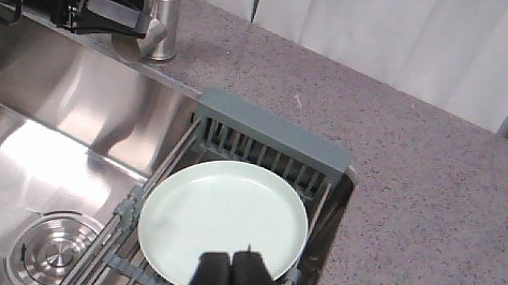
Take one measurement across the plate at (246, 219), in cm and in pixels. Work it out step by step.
Physical size ≈ 18.0 cm
Edge pixels: (139, 230), (305, 213)
Apparent size = √((305 − 139)² + (230 − 213)²) = 167 px
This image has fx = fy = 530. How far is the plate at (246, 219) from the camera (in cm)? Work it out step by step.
Distance from the camera = focal length × physical size / apparent size = 530 × 18.0 / 167 = 57.1 cm
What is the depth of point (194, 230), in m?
0.59
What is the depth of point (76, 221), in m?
0.72
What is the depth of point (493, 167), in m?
0.66
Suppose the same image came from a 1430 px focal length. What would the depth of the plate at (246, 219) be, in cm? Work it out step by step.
Distance from the camera = focal length × physical size / apparent size = 1430 × 18.0 / 167 = 154.1 cm
